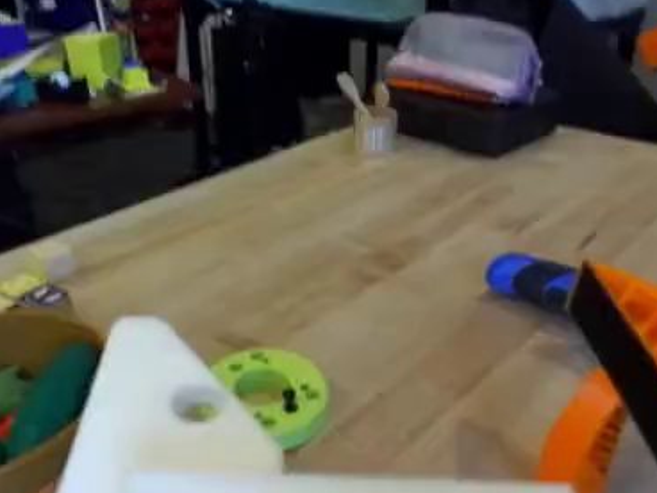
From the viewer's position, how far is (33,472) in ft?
0.903

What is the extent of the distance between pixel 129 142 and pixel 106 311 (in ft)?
10.526

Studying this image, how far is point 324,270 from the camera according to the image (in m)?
0.613

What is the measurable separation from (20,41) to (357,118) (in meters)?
1.360

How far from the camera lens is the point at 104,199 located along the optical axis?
9.357ft

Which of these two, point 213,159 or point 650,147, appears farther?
point 213,159

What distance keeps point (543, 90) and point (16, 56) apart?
145.2 cm

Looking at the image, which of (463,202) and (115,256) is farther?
(463,202)

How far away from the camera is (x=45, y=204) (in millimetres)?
2795

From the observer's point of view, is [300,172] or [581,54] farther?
[581,54]

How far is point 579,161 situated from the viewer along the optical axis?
86.8 centimetres

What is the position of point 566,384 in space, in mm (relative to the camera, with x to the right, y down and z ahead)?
(167, 98, 474)

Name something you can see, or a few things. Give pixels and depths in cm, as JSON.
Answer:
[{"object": "holder", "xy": [306, 392], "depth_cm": 43.1}]

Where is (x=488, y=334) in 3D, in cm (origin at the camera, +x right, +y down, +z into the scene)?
(12.5, 7.0, 52.5)

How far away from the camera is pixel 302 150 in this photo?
0.901 metres

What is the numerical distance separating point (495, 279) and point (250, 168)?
15.59 inches

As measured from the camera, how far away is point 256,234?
68.0cm

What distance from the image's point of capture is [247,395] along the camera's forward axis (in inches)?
17.56
